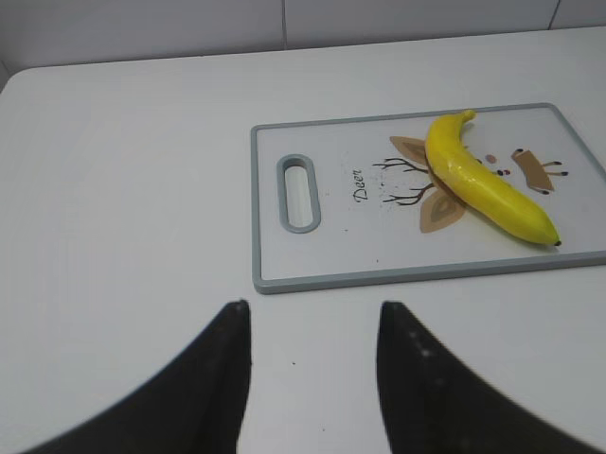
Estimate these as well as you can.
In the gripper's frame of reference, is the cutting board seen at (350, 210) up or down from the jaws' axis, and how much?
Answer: 8.7 centimeters down
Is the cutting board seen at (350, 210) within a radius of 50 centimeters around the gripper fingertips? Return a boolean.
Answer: True
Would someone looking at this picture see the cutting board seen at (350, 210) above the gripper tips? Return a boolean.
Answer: True
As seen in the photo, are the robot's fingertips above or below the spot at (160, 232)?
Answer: Below
